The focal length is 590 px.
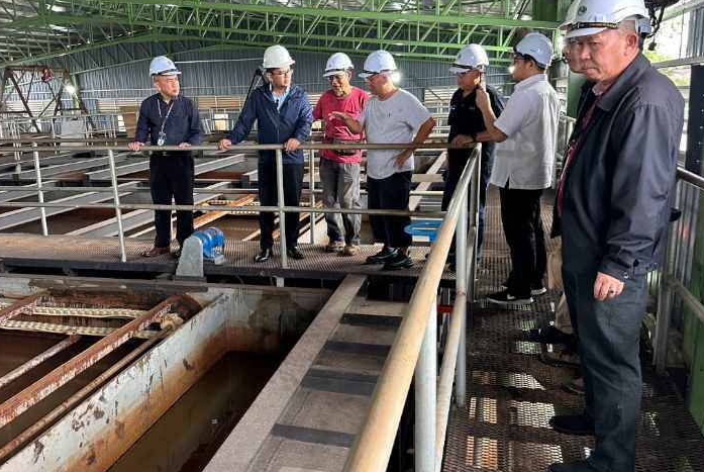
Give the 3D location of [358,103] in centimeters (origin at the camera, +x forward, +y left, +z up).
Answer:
(532, -5, 119)

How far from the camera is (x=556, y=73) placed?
12120 millimetres

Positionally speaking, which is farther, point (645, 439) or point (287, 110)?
point (287, 110)

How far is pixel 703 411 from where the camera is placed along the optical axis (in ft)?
11.3

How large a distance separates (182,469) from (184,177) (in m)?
2.70

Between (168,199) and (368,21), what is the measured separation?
24687 millimetres

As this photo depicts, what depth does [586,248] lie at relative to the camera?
2.30 m

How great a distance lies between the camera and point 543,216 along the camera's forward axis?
294 inches

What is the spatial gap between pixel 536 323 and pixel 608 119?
210cm

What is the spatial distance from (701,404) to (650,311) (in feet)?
2.97

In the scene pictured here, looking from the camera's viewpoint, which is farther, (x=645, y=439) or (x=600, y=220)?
(x=645, y=439)

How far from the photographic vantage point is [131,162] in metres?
15.9

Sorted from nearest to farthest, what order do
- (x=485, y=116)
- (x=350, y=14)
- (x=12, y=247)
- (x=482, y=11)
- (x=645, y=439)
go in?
(x=645, y=439) → (x=485, y=116) → (x=12, y=247) → (x=350, y=14) → (x=482, y=11)

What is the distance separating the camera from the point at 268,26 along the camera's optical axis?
77.8ft

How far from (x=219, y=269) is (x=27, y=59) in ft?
92.1

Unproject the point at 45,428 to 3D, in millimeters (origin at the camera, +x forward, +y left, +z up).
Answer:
(3776, 2036, -1276)

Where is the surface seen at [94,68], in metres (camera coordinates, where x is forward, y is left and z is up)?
(37.38, 16.72, 10.87)

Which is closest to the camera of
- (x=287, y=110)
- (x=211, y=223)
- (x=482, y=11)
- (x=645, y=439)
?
(x=645, y=439)

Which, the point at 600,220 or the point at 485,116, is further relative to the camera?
the point at 485,116

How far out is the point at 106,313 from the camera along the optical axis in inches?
215

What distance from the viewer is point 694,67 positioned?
13.8 feet

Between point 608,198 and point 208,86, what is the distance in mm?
36754

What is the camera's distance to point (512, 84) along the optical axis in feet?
71.6
